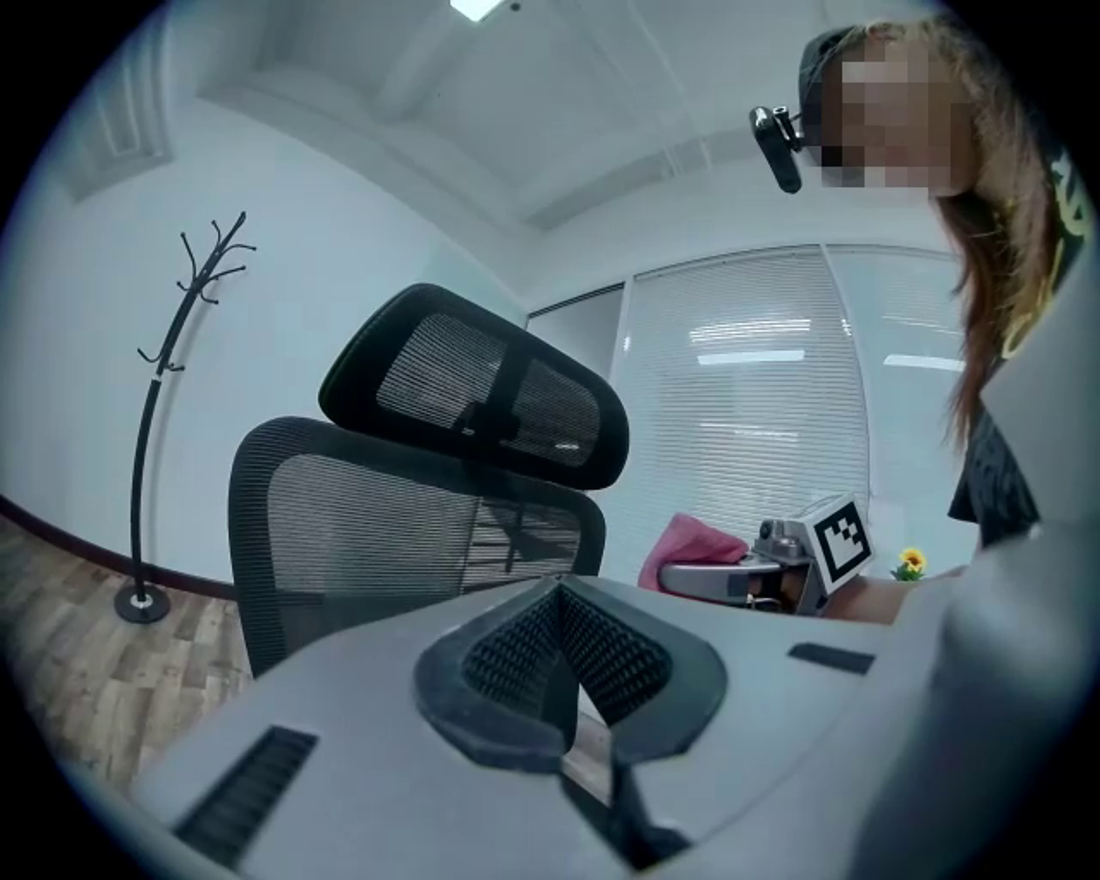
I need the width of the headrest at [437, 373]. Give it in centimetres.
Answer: 16.8 centimetres.
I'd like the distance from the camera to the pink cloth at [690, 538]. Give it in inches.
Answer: 8.1 inches.
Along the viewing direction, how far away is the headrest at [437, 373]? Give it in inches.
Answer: 9.4 inches.
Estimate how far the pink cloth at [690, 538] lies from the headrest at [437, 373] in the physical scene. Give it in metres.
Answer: 0.282 metres.
